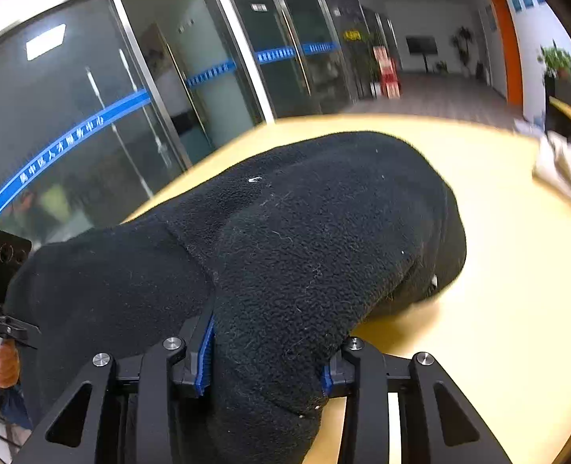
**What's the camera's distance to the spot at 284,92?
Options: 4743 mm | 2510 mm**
2510 mm

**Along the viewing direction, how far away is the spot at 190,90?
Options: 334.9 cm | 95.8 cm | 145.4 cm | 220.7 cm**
220.7 cm

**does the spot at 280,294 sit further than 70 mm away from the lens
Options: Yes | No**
Yes

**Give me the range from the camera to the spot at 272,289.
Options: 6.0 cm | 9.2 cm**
9.2 cm

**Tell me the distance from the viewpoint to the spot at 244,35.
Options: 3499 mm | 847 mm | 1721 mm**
1721 mm

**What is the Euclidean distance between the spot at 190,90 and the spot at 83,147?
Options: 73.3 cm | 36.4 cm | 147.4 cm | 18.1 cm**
147.4 cm

